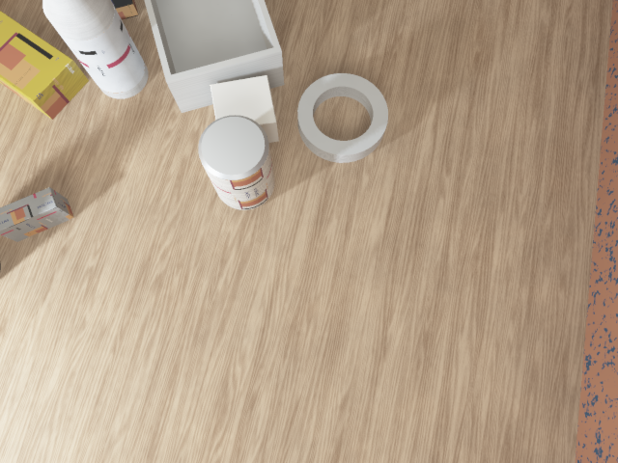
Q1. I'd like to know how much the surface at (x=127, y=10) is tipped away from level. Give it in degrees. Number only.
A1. 90

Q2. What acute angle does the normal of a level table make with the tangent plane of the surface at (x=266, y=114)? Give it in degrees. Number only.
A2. 90

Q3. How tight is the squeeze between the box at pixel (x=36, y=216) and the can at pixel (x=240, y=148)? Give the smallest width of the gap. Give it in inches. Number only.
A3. 6.9

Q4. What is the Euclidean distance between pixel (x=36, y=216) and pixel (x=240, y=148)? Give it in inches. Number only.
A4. 10.0

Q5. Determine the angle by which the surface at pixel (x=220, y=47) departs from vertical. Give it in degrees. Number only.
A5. 90

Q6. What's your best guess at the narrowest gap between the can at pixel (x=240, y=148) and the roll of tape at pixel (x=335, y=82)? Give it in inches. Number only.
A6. 2.1

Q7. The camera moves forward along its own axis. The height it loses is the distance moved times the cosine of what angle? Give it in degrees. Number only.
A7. 15

